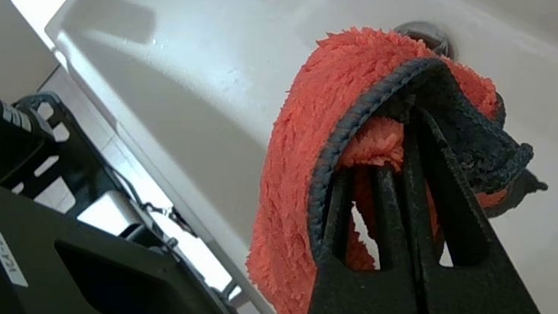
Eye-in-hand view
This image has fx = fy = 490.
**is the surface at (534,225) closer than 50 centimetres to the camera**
Yes.

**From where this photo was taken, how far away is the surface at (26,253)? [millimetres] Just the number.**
284

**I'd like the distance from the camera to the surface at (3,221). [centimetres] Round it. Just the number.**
29

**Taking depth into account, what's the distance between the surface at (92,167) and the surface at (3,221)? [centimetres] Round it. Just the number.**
28

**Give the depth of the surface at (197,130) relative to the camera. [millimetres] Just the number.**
474

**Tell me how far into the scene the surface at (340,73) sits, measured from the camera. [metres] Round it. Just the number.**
0.12

